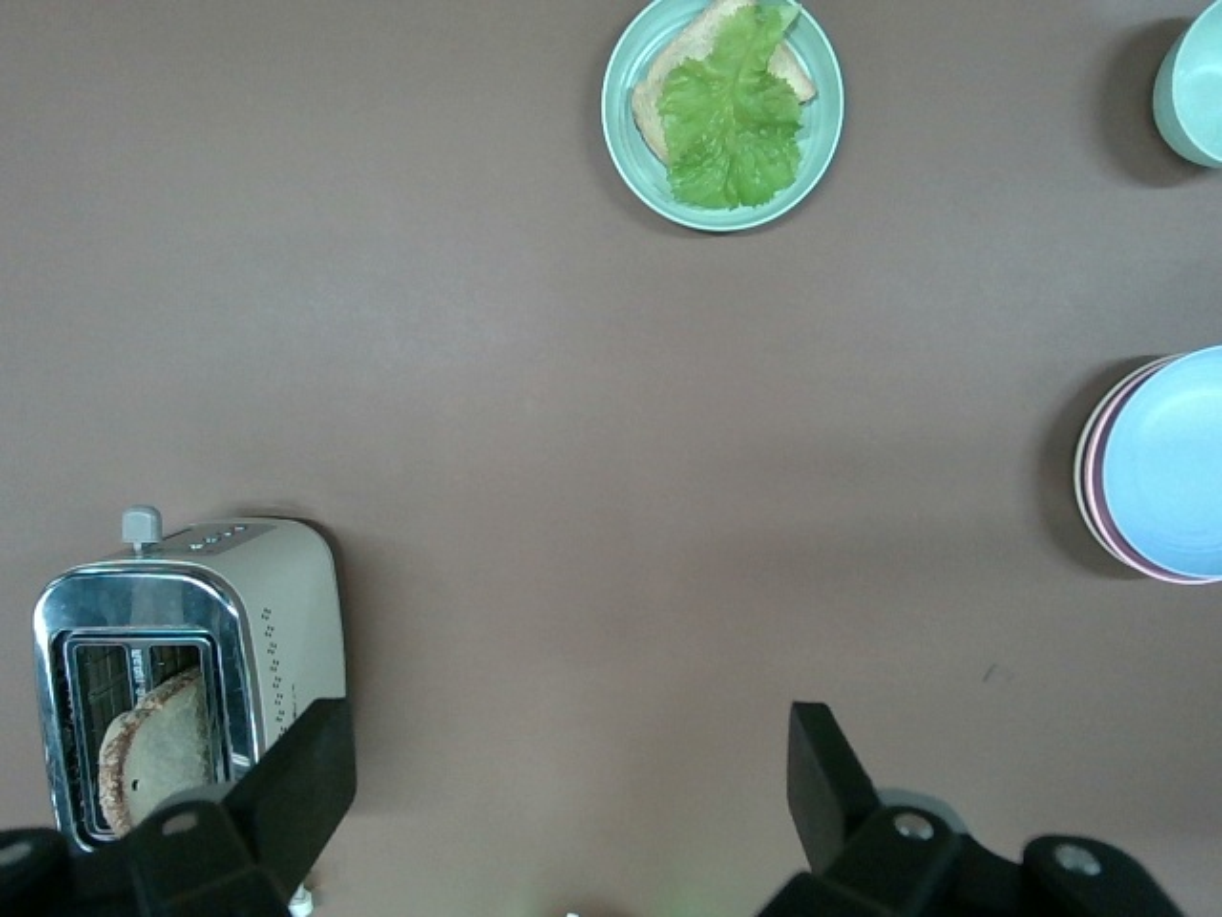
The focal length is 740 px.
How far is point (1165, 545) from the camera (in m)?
0.64
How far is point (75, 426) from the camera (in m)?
0.67
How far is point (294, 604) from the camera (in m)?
0.59
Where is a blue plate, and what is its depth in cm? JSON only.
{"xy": [1165, 444], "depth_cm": 63.2}
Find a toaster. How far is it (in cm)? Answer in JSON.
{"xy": [231, 600], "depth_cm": 51.2}
